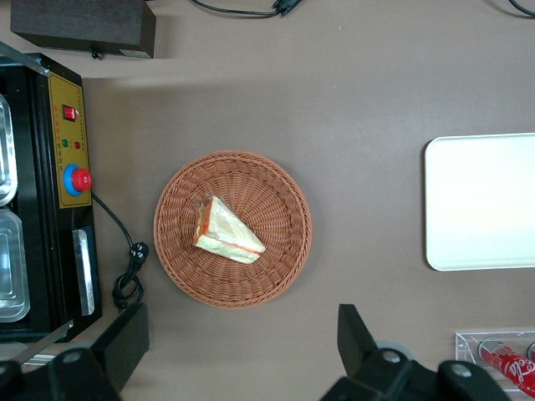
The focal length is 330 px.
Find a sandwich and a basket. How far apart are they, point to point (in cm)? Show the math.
Sandwich: pixel (225, 232), depth ≈ 54.6 cm
Basket: pixel (179, 256), depth ≈ 62.9 cm
Offset across the image ≈ 11.4 cm
Depth offset = 62.9 - 54.6 = 8.3 cm
Distance = sqrt(offset across the image^2 + depth offset^2) = sqrt(11.4^2 + 8.3^2) = 14.1 cm
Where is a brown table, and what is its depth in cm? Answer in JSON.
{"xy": [359, 92], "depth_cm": 63.1}
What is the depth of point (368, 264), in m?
0.651
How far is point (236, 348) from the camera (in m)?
0.665
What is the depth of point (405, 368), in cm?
9.8
